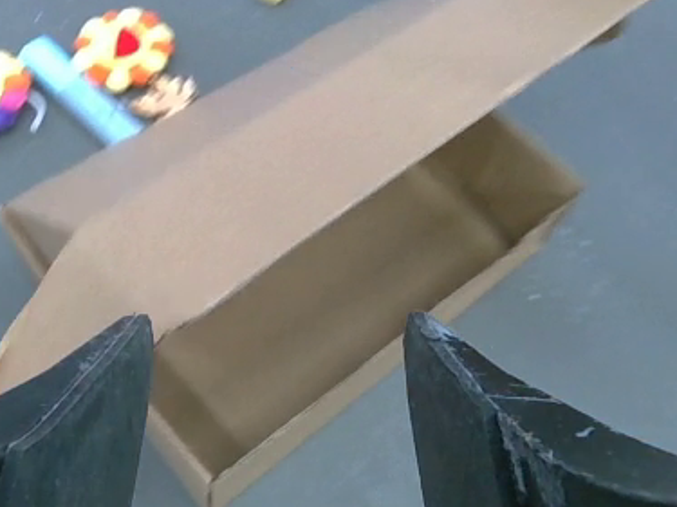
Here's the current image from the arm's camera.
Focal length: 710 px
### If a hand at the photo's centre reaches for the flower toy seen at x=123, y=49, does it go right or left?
left

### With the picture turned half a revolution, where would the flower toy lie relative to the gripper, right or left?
right

